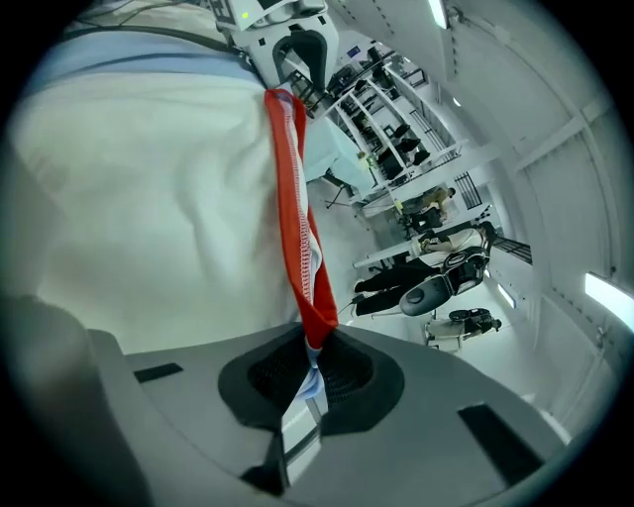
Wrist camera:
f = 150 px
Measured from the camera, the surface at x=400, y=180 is 224.8cm away.
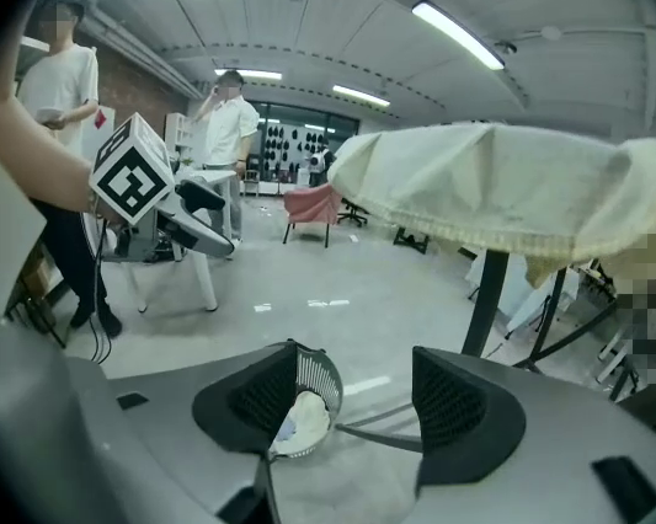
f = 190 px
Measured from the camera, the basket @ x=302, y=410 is 59.8cm away.
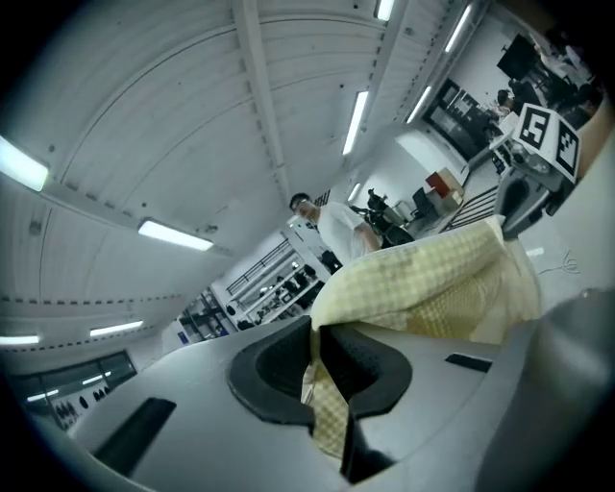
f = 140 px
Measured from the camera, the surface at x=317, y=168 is 312.2cm away.
